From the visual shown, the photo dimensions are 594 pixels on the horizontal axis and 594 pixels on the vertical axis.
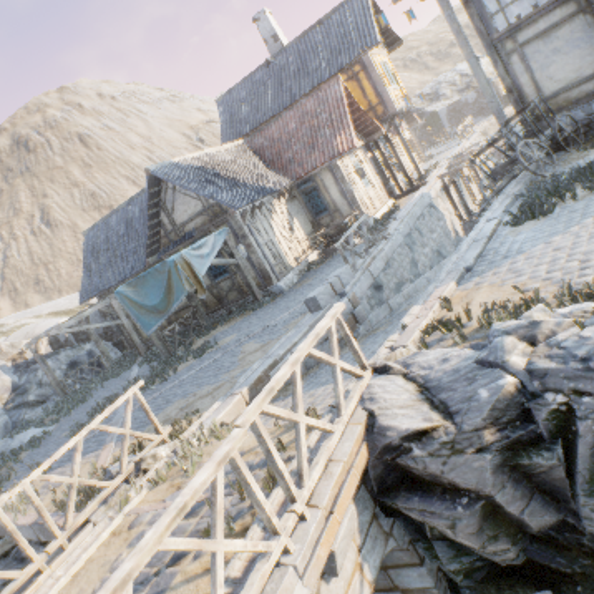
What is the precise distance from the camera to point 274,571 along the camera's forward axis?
4.67m

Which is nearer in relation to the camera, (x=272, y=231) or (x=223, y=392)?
(x=223, y=392)

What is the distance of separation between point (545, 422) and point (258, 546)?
328 cm

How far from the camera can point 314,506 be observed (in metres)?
5.30

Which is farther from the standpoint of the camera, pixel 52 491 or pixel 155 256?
pixel 155 256

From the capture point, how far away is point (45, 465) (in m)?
7.46

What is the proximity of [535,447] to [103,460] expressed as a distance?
8.62m

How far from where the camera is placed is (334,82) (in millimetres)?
22995

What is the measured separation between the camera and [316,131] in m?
22.9

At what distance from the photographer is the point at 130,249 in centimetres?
2269

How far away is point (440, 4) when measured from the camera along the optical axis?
17129 mm

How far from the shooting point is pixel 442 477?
6035 mm

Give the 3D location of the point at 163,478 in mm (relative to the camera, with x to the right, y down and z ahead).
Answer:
(-2062, 2758, 7997)

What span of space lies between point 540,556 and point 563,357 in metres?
2.53

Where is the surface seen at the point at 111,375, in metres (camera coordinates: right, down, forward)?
(-7.88, 3.31, 21.88)

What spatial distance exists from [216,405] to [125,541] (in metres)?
3.87

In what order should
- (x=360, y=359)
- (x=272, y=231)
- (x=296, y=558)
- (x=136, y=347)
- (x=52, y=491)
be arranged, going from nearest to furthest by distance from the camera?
1. (x=296, y=558)
2. (x=360, y=359)
3. (x=52, y=491)
4. (x=272, y=231)
5. (x=136, y=347)

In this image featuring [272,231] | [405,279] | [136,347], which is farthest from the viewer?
[136,347]

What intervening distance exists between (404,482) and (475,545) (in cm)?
95

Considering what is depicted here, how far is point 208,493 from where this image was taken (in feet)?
22.6

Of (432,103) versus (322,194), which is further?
(432,103)

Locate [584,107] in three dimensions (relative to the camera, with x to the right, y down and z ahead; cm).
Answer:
(834, -559, 1625)

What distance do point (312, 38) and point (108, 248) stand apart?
15.1m
